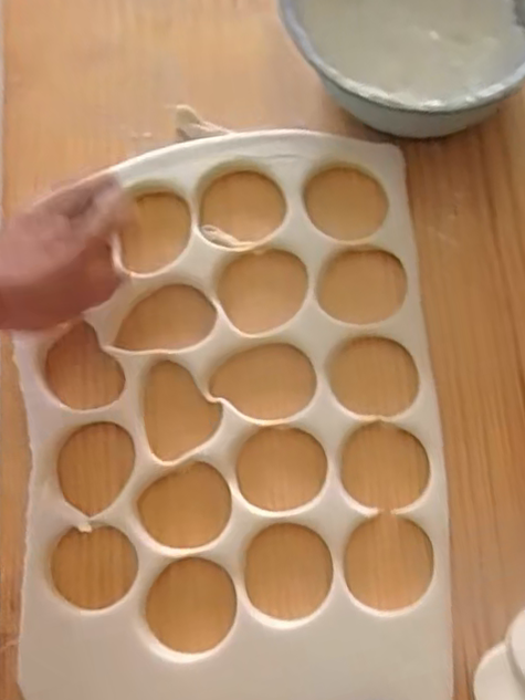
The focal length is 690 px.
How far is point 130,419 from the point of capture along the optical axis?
1.816 feet

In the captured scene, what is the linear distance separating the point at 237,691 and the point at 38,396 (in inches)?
10.69

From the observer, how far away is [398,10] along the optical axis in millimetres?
637

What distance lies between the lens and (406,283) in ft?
1.851

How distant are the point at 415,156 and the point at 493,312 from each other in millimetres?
147

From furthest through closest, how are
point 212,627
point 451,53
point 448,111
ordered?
1. point 451,53
2. point 448,111
3. point 212,627

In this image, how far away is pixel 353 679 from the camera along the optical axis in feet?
1.511

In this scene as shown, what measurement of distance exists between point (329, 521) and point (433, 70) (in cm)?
37.0

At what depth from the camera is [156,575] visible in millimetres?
500

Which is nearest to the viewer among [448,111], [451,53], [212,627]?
[212,627]

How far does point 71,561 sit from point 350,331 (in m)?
0.274

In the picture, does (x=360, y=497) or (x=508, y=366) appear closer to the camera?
(x=360, y=497)

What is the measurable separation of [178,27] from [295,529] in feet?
1.527

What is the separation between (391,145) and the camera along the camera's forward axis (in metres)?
0.609

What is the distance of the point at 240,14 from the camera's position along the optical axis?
689 millimetres

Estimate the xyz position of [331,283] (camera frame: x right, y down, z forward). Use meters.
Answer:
(0.058, -0.048, 0.576)

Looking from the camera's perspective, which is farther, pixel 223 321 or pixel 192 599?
pixel 223 321

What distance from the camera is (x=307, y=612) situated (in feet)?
1.582

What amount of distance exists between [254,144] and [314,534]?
32.1 cm

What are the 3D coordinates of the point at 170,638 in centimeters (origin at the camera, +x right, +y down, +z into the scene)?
(-6.8, 21.2, 48.5)

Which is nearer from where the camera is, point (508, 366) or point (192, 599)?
point (192, 599)

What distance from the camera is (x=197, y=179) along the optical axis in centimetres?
61.6

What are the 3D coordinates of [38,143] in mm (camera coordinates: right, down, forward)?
(-188, -167, 686)
